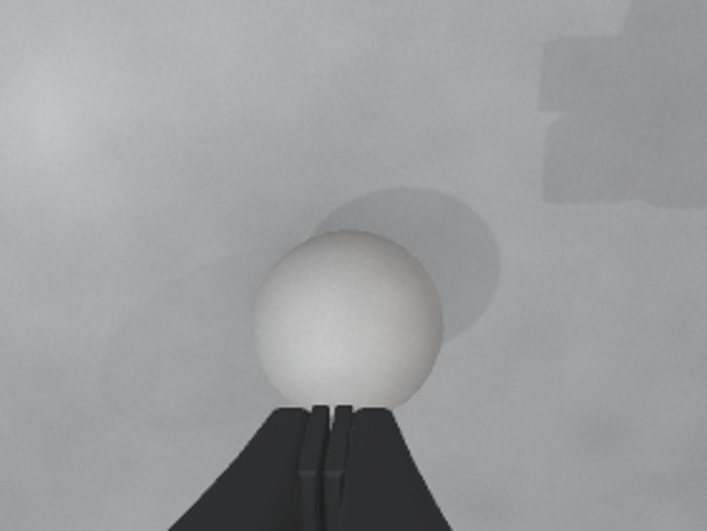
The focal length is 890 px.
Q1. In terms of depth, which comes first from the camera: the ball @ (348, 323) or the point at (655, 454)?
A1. The ball @ (348, 323)

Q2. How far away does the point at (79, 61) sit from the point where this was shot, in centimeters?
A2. About 18.9 cm

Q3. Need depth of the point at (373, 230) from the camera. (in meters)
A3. About 0.200 m

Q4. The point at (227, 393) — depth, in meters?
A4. About 0.218 m

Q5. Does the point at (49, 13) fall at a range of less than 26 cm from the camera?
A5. Yes

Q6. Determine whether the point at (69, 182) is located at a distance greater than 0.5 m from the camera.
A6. No

